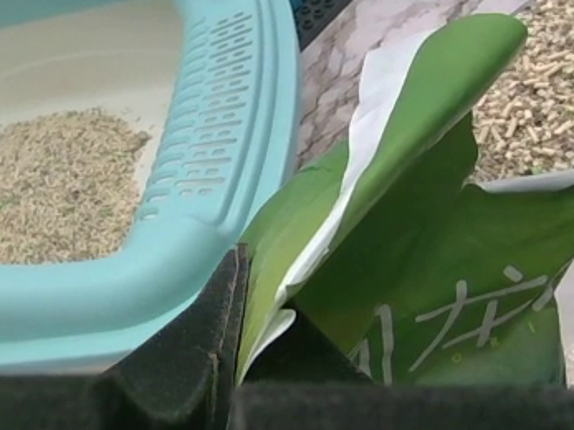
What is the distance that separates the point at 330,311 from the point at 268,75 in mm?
269

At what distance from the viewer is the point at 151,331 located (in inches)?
12.50

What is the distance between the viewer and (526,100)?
197 millimetres

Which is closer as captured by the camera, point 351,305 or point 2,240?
point 351,305

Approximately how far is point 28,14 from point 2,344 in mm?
315

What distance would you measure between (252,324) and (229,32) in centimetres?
36.5

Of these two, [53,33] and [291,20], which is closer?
[291,20]

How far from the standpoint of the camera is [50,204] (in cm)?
51.3

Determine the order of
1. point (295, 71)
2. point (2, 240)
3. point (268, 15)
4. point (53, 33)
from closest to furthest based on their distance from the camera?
point (295, 71) → point (268, 15) → point (2, 240) → point (53, 33)

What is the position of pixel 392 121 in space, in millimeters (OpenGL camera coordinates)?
(19, 17, -114)

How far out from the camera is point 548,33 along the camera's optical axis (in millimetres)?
204

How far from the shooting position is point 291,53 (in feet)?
1.385

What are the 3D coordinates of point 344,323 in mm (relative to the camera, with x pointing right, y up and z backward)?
(14, -27, -163)

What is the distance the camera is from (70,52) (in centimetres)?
57.0

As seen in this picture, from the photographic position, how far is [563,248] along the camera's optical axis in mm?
187

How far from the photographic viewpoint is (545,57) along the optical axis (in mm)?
201

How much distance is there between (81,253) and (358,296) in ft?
1.201

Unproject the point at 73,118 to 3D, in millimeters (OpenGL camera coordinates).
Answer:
(-197, 90, -592)

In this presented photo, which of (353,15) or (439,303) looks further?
(353,15)

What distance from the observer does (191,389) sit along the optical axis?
0.075 m

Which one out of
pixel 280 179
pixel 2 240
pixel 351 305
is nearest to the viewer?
pixel 351 305

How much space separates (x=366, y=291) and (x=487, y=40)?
0.230 feet

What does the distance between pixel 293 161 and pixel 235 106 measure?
0.049 metres
